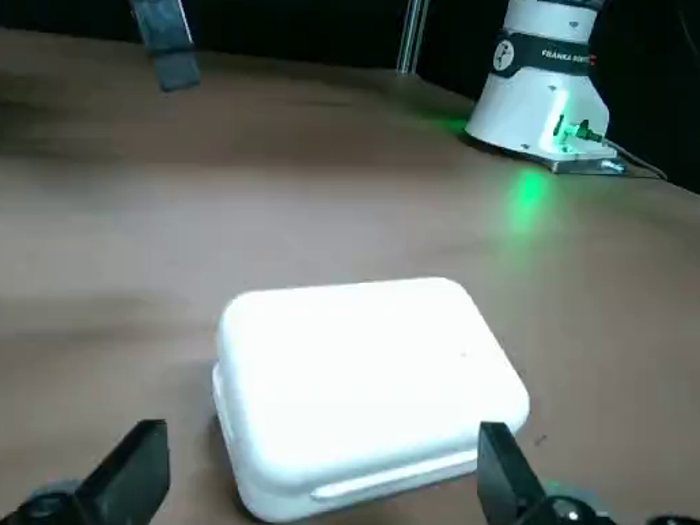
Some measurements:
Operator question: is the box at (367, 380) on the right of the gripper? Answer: Yep
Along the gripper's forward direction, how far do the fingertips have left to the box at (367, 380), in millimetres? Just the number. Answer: 25
